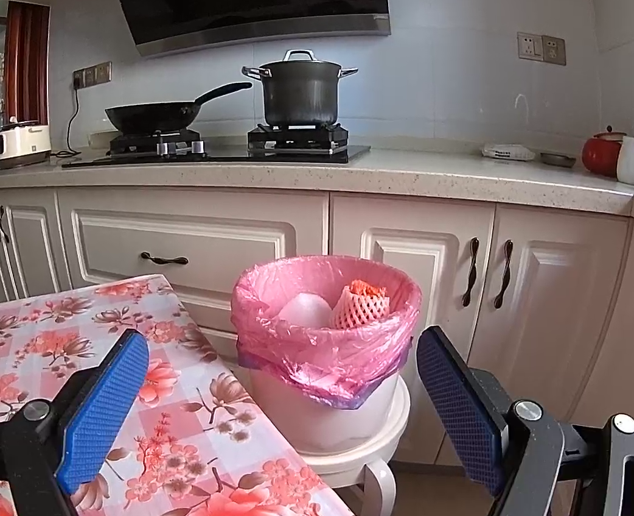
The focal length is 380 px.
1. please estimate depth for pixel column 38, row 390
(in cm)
33.6
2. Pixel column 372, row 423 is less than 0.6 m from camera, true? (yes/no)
yes
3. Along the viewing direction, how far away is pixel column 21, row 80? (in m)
1.295
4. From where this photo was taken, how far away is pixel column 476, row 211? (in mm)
607
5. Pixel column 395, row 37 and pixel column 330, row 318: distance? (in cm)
95.8
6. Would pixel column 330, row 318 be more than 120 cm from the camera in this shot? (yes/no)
no
